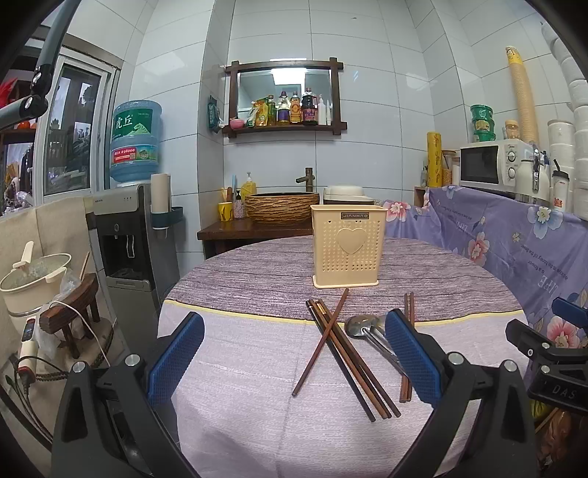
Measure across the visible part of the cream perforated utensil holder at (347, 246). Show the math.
Real size ≈ 13.3 cm
Opposite edges: (313, 246), (382, 246)
Size in pixels = 382 - 313 = 69 px
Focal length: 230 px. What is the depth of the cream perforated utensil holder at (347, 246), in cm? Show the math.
Distance from the camera = focal length × real size / size in pixels = 230 × 13.3 / 69 = 44.3 cm
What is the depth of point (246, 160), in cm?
134.6
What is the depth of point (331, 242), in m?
0.41
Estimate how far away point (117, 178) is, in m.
0.77
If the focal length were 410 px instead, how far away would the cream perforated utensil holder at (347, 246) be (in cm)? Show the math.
Distance from the camera = focal length × real size / size in pixels = 410 × 13.3 / 69 = 79.0 cm
